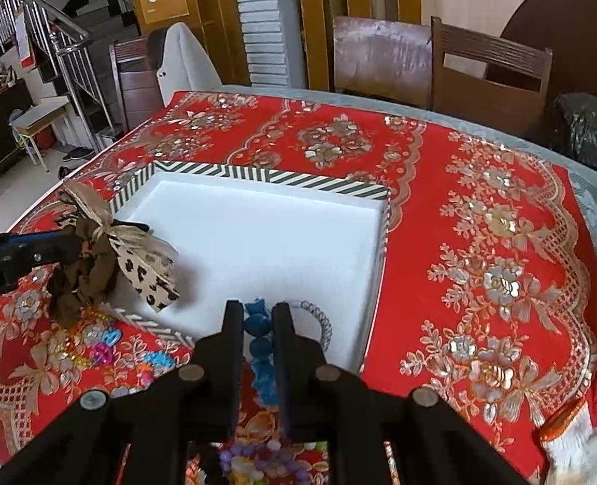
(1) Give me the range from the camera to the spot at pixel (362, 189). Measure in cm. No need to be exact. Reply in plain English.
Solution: The spot at pixel (362, 189) sits 36 cm from the camera.
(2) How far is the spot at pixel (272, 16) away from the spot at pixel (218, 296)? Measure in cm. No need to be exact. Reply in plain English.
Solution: The real-world distance between the spot at pixel (272, 16) and the spot at pixel (218, 296) is approximately 112 cm.
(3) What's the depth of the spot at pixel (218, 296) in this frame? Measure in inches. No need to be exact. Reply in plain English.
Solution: Relative to the camera, the spot at pixel (218, 296) sits at a depth of 12 in.
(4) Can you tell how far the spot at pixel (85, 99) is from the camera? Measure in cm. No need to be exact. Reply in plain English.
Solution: In this image, the depth of the spot at pixel (85, 99) is roughly 189 cm.
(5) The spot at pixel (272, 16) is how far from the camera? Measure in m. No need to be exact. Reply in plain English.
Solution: In this image, the depth of the spot at pixel (272, 16) is roughly 0.97 m.
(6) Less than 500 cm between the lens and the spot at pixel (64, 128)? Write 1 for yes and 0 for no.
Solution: 1
